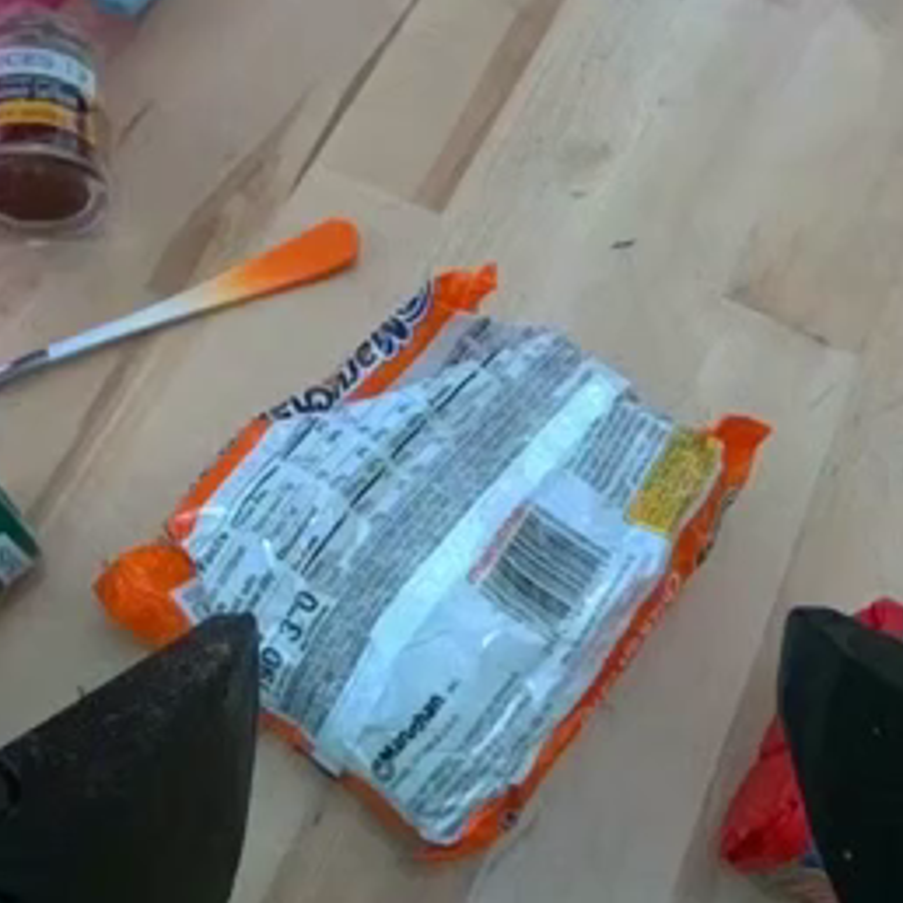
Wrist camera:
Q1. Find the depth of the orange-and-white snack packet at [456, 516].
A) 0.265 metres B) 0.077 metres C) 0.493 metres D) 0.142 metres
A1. A)

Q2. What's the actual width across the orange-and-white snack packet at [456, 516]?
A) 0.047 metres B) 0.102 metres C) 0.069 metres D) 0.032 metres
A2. B)

